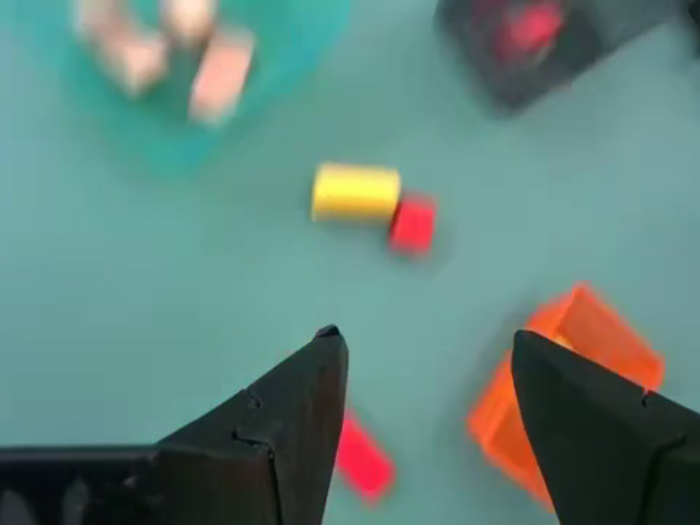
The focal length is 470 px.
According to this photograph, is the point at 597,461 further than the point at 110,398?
No

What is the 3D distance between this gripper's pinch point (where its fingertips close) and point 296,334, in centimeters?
25.4

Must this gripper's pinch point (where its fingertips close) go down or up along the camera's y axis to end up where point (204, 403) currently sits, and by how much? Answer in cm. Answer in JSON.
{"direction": "down", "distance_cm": 7.6}

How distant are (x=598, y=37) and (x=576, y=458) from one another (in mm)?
523

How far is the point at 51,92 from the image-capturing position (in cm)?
33.4

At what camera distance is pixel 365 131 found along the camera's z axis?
389 mm

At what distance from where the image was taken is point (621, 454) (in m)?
0.062

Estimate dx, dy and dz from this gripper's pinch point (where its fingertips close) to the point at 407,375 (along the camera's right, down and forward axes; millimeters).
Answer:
(27, 69, 262)

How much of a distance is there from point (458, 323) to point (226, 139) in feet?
0.761

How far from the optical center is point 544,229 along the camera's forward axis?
1.386 feet

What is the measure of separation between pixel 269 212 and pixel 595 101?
13.73 inches

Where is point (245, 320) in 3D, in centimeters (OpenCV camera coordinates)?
(-7.4, 4.1, 34.5)

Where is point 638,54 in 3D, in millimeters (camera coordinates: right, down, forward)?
(312, -225, 485)

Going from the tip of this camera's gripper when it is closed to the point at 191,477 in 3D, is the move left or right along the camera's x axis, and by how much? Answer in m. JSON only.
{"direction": "left", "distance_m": 0.033}

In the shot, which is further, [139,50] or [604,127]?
[604,127]

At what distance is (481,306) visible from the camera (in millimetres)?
395

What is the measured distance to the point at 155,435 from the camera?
32.0cm

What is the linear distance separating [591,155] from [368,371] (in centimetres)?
30.6

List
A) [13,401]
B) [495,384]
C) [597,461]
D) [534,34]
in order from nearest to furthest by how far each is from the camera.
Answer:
[597,461]
[13,401]
[495,384]
[534,34]

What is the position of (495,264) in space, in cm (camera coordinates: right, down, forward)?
(12.7, 0.2, 40.4)

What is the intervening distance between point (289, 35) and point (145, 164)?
153 millimetres

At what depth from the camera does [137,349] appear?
1.066 ft

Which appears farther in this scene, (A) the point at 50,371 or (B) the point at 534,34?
(B) the point at 534,34

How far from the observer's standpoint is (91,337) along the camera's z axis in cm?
31.9

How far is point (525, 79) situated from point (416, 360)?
244 mm

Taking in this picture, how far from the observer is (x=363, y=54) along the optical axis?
0.398m

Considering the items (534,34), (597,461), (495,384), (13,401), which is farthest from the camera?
(534,34)
